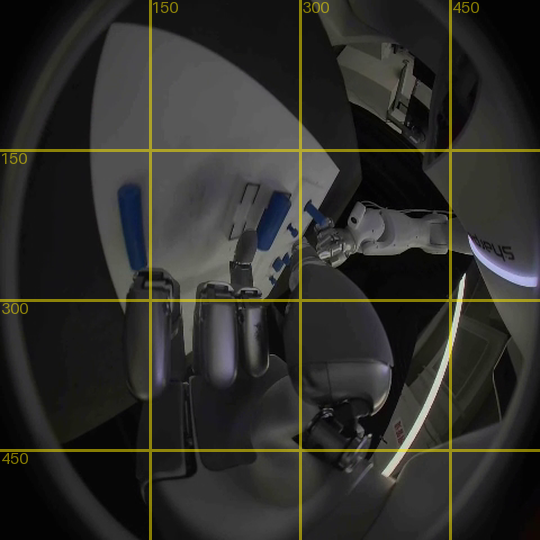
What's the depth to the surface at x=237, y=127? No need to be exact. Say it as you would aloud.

ten centimetres

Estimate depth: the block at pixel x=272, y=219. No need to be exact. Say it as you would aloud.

sixteen centimetres

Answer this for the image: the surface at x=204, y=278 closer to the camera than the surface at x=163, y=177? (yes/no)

no

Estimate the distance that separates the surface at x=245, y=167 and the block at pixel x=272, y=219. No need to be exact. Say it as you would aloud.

six centimetres

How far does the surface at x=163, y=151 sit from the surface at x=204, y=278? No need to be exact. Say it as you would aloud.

thirteen centimetres

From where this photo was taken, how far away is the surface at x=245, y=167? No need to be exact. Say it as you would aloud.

thirteen centimetres

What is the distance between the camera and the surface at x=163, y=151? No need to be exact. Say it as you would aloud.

seven centimetres

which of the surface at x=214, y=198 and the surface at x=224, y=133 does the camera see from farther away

the surface at x=214, y=198

